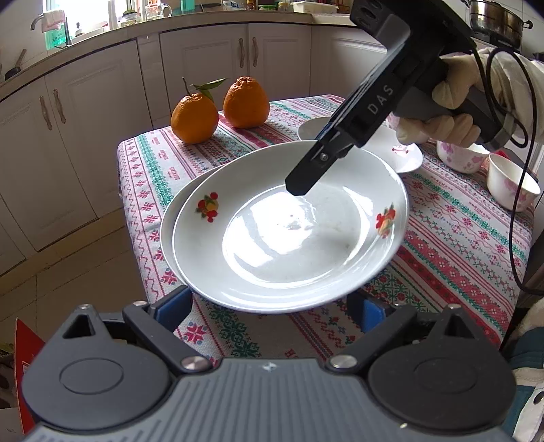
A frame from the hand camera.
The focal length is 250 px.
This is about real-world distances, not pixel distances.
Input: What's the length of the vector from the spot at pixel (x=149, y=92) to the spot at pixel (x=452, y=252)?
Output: 102.6 centimetres
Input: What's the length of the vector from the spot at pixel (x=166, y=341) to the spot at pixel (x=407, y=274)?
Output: 19.6 centimetres
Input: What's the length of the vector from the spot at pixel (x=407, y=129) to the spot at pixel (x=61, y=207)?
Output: 116.9 centimetres
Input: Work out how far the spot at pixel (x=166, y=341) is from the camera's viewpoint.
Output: 6.9 centimetres
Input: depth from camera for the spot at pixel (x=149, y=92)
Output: 79.1 centimetres
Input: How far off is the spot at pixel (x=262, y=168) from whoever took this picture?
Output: 22.1 centimetres
